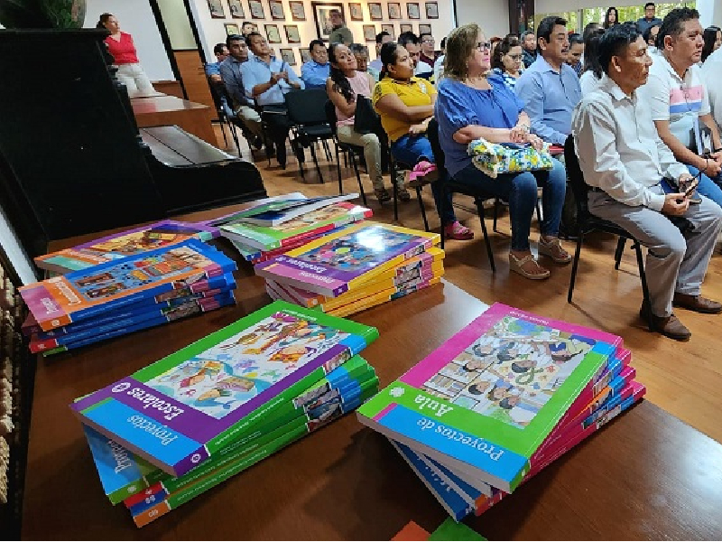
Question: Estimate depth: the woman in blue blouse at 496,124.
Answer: Roughly 2.36 meters from the viewpoint.

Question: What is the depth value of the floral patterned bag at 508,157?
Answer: About 2.17 meters from the camera.

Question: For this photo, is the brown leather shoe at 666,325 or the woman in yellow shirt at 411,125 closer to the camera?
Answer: I'd say the brown leather shoe.

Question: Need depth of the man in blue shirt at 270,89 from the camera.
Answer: Around 4.77 meters.

